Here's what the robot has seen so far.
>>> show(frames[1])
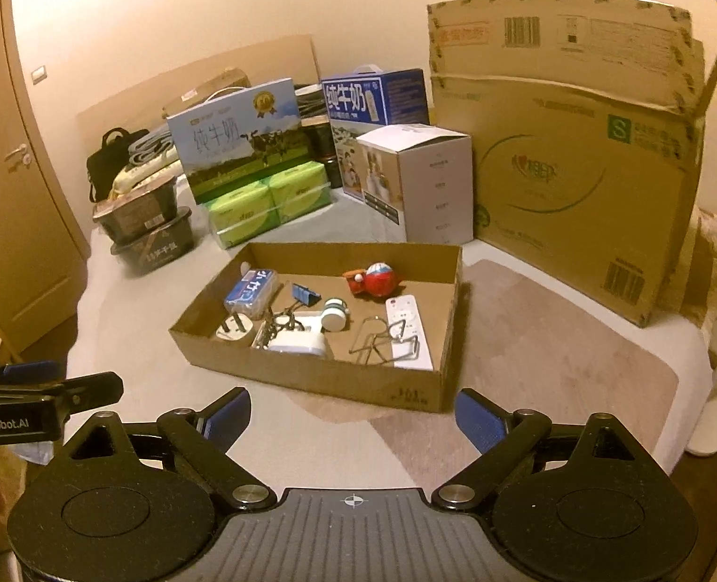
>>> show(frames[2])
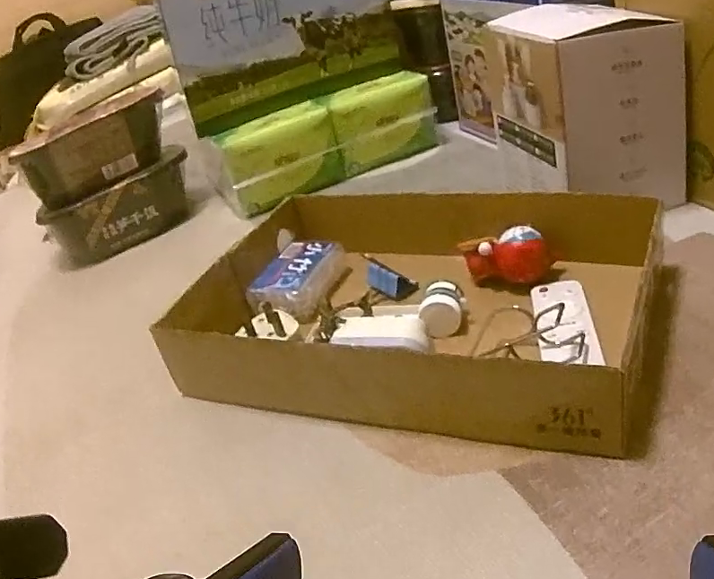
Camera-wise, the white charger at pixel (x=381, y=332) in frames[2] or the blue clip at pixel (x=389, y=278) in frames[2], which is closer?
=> white charger
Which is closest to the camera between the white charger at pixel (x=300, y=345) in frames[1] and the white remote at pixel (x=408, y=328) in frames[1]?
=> white charger
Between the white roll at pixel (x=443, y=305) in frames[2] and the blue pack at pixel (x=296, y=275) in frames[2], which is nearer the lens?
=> white roll
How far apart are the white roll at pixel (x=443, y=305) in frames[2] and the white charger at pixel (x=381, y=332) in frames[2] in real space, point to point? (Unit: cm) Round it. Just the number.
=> 9
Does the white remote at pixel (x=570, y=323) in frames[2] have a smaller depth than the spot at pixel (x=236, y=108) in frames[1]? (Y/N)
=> Y.
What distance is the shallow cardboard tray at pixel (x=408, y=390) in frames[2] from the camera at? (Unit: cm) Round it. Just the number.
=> 39
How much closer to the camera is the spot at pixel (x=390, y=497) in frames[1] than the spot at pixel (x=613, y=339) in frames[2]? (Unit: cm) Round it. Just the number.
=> 38
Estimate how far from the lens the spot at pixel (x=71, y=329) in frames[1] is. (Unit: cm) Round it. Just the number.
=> 146
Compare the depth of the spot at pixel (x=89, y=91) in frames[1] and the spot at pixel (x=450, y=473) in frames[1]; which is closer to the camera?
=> spot at pixel (x=450, y=473) in frames[1]
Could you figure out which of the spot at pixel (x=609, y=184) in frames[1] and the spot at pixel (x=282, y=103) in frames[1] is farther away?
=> spot at pixel (x=282, y=103) in frames[1]
